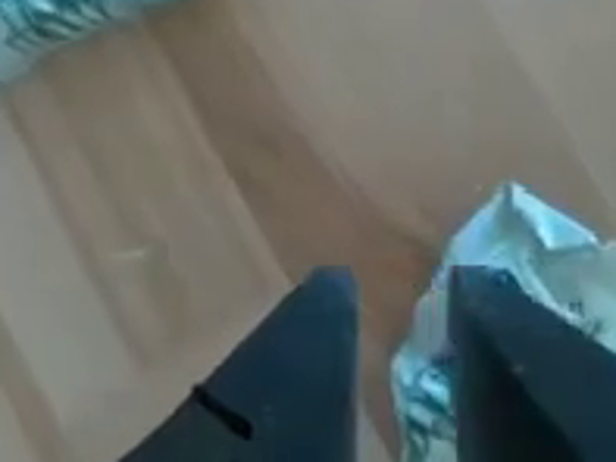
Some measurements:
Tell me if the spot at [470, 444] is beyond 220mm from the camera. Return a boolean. False
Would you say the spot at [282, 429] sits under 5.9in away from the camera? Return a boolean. True
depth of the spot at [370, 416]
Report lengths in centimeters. Around 14.5cm
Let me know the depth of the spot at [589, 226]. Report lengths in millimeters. Around 134mm
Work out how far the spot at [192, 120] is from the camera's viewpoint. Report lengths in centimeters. Around 14.7cm
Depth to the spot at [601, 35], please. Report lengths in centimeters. Around 13.0cm
